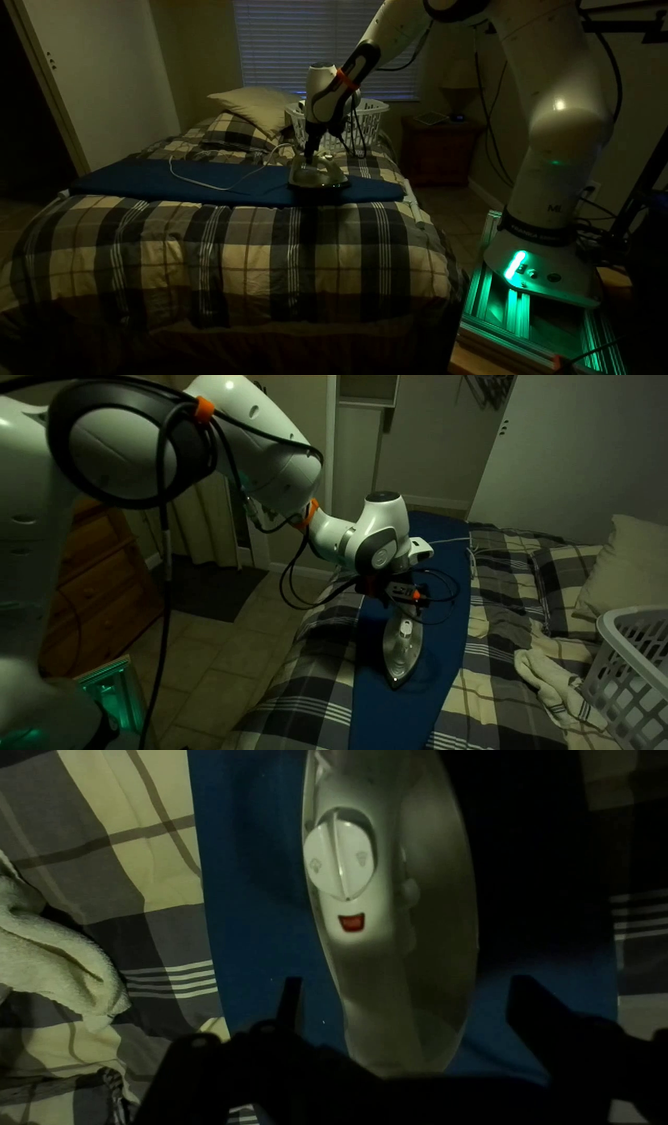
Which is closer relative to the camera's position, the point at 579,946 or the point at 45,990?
the point at 579,946

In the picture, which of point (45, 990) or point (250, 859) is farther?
point (45, 990)

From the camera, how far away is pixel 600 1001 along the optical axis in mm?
286

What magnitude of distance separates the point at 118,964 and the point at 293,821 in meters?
0.266

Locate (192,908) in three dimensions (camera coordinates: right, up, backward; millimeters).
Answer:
(-132, 30, -353)

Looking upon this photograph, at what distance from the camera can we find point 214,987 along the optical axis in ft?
1.264

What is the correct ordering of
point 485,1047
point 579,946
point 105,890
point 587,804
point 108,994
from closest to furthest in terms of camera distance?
point 587,804 < point 579,946 < point 485,1047 < point 105,890 < point 108,994

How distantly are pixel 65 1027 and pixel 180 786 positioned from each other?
387mm

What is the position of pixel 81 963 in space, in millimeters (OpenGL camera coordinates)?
(-271, -25, -408)

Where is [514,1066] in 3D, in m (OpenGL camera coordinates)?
(0.150, -0.107, -0.323)

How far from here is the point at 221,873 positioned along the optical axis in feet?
0.997

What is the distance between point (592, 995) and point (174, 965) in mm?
368

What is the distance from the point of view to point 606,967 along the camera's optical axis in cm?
27.4

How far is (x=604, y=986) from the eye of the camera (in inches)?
11.03

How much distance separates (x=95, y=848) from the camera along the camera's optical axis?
1.124 ft

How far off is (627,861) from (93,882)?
43.1 centimetres

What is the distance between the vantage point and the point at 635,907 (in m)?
0.260

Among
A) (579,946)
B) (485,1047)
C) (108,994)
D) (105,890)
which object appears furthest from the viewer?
(108,994)

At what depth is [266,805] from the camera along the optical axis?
27.2 cm

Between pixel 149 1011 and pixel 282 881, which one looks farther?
pixel 149 1011

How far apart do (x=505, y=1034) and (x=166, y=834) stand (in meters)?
0.325

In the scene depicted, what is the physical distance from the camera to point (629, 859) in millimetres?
248

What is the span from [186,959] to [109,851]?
11.8 cm
